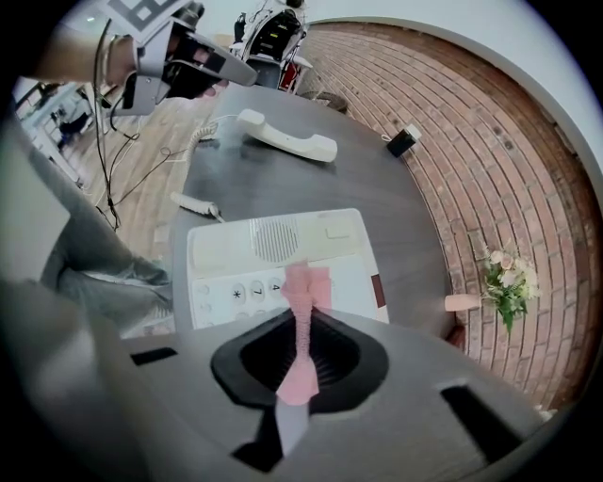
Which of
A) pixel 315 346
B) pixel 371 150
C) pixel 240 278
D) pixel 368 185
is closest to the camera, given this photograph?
pixel 315 346

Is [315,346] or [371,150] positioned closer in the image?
[315,346]

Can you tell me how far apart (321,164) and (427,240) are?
17.27 inches

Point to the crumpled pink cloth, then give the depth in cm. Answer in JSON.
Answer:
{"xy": [302, 299], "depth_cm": 9.8}

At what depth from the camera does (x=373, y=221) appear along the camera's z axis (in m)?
0.297

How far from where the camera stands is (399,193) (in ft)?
1.350

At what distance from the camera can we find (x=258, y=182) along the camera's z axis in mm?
215

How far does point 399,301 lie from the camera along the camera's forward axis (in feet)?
0.841

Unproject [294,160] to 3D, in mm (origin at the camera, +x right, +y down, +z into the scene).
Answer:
(-16, -151, 263)

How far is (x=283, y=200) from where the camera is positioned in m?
0.222

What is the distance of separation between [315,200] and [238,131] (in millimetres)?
213

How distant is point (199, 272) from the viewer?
0.409 ft

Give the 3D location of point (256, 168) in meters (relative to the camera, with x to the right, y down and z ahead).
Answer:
(-0.078, -0.115, 0.222)

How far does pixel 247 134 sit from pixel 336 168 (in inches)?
8.23

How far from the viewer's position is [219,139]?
0.212 meters

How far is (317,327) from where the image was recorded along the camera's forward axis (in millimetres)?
84

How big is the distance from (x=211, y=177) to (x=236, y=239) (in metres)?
0.124

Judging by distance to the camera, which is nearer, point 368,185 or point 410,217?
point 368,185
